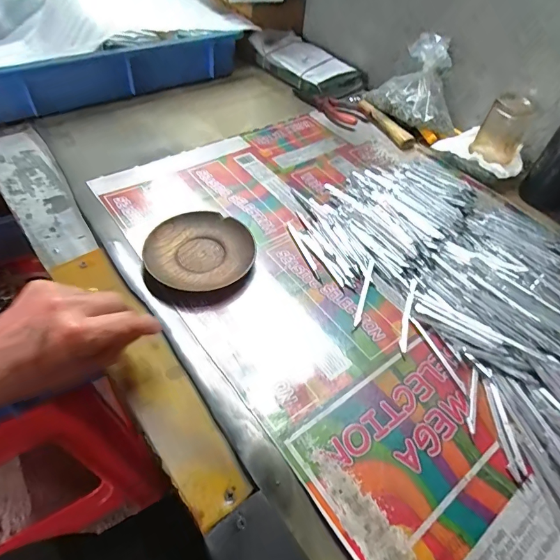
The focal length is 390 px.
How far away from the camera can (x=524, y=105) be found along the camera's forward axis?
1.690 feet

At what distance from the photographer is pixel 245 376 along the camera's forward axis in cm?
34.0

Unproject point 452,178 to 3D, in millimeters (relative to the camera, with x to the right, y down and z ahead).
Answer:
(246, -144, 555)

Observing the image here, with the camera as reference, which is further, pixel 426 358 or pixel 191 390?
pixel 426 358

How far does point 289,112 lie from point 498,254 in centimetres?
43.8

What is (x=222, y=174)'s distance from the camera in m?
0.53

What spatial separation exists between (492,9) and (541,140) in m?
0.19

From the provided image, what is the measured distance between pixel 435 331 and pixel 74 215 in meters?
0.42

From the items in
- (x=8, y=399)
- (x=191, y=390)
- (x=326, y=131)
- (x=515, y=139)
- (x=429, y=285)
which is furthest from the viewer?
(x=326, y=131)

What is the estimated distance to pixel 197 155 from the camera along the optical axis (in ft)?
1.81

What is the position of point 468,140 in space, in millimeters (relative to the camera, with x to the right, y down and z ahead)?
(290, -214, 597)

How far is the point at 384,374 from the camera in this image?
35.7cm

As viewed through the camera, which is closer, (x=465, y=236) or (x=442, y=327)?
(x=442, y=327)

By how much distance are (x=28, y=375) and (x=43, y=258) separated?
19.8 centimetres

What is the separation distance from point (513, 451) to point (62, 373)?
353mm

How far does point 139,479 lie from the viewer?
652 mm

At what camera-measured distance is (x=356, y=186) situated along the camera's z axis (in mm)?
524

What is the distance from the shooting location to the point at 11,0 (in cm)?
64.2

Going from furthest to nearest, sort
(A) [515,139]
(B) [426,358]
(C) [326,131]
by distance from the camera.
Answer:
(C) [326,131], (A) [515,139], (B) [426,358]

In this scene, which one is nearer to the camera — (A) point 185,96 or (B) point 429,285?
(B) point 429,285

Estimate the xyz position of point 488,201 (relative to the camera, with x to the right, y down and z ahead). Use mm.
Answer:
(288, -108, 539)

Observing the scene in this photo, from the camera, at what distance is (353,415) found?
329 millimetres

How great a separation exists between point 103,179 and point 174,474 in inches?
14.74
